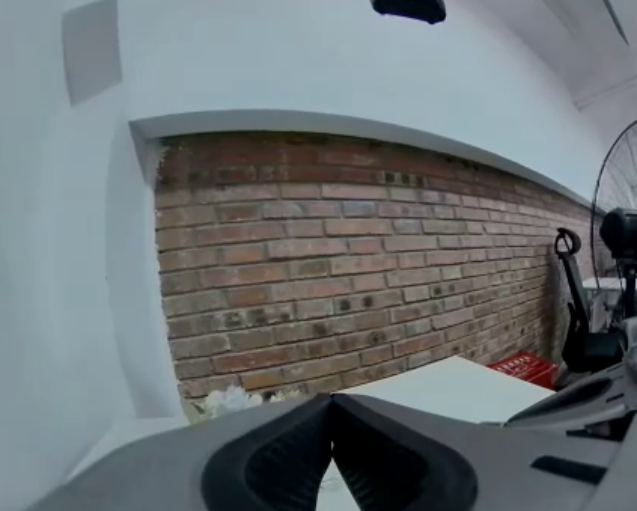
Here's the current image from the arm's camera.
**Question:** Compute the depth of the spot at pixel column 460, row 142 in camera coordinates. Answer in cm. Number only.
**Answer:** 69.1

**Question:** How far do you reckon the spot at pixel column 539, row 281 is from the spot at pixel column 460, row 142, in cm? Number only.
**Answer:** 98.6

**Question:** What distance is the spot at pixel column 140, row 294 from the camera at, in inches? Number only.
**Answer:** 17.9

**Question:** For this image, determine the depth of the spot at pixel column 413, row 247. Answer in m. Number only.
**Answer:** 0.751

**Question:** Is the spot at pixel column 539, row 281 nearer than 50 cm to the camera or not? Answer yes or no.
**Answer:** no

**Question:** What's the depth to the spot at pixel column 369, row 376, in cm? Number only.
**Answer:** 65.6

